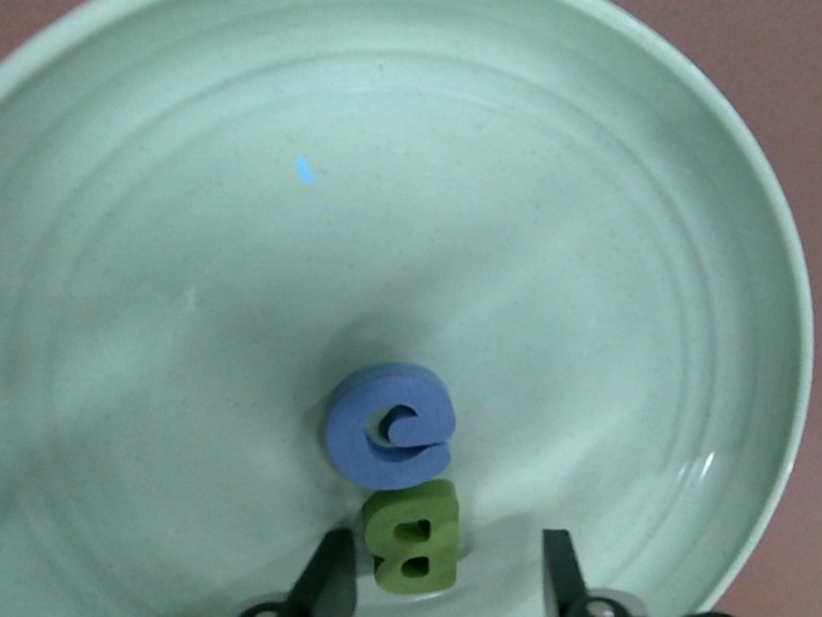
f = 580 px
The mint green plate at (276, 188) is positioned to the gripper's left.
